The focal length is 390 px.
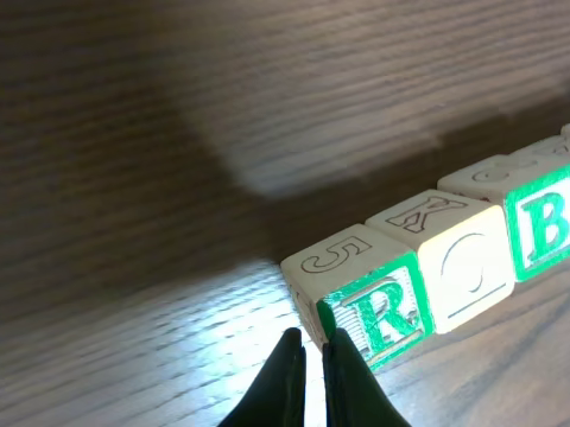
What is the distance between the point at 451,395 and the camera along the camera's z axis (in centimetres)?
15.3

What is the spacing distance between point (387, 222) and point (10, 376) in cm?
10.9

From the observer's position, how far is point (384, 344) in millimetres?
97

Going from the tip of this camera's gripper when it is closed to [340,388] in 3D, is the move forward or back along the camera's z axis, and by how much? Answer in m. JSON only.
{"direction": "back", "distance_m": 0.027}

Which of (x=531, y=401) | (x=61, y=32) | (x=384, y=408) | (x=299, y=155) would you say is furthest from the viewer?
(x=531, y=401)

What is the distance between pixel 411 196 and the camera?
0.127 meters

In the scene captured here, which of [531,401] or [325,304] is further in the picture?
[531,401]

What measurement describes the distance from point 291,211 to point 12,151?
0.070 m

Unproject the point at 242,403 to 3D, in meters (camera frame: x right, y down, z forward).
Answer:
(-0.007, 0.031, 0.064)

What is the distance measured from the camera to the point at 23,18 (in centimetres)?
8.8

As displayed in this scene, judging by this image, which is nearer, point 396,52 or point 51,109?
point 51,109

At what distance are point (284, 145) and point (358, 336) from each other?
0.183ft

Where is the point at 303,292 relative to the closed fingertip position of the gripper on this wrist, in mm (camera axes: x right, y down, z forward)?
(-1, -13, 6)

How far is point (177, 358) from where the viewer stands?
11.5 centimetres

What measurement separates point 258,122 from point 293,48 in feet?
0.075

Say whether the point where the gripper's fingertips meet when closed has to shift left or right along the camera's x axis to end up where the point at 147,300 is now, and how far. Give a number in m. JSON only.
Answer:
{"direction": "left", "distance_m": 0.043}

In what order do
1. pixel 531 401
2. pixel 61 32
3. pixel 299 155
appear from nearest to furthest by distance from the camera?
pixel 61 32, pixel 299 155, pixel 531 401

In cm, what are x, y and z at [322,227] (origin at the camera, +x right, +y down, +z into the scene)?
(1.2, 0.4, 12.0)

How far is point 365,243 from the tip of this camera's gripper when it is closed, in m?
0.033

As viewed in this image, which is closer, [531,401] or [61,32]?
[61,32]

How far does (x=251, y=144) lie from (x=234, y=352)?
0.208 feet

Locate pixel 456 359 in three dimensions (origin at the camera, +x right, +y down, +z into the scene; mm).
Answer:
(69, 59, 149)

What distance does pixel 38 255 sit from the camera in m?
0.099

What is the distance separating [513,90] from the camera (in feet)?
0.430

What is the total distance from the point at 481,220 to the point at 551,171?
31mm

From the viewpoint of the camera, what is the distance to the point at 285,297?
0.121 metres

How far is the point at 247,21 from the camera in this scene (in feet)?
0.332
